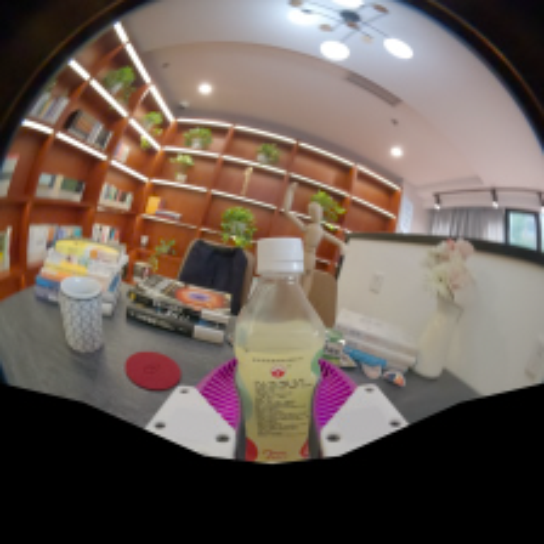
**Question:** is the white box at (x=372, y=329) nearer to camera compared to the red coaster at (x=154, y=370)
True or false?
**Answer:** false

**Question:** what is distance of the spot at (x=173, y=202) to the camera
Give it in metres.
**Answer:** 2.288 m

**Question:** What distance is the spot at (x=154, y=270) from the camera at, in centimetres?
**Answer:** 234.3 cm

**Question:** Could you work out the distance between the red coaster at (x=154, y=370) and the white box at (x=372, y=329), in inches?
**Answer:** 19.3 in

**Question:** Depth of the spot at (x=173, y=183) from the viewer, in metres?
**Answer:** 2.121 m

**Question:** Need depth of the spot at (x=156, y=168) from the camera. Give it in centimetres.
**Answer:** 207.1 cm

